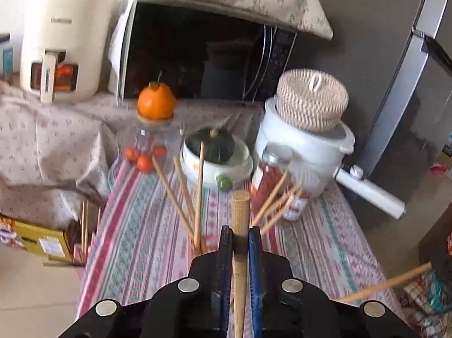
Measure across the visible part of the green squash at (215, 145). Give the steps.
Actual size ≈ 10.2 cm
Opposite edges: (194, 133), (232, 154)
Size in pixels = sqrt((232 - 194)^2 + (154 - 133)^2) = 43 px
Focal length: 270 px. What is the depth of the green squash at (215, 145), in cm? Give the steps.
Depth = focal length * actual size / size in pixels = 270 * 10.2 / 43 = 64.0 cm
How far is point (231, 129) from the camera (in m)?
0.840
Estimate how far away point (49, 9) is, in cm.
40.2
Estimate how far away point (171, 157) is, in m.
0.655
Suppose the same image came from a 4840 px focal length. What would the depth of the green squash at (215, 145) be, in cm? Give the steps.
Depth = focal length * actual size / size in pixels = 4840 * 10.2 / 43 = 1148.1 cm
